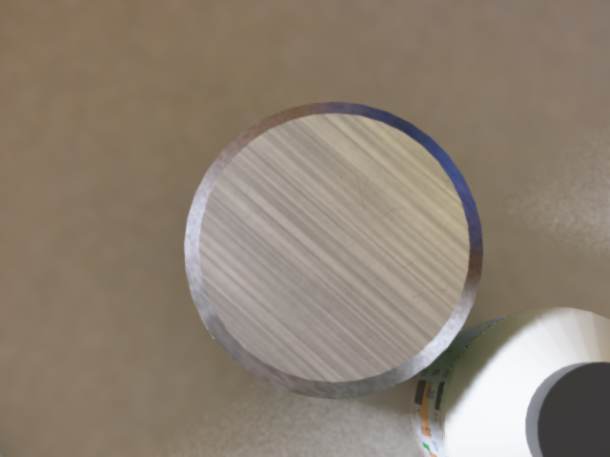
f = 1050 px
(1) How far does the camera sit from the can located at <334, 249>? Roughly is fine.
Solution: Depth: 0.26 meters.
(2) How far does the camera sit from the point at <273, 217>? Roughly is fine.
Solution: Depth: 0.26 meters.
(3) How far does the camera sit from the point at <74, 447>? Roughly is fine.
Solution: Depth: 0.36 meters.
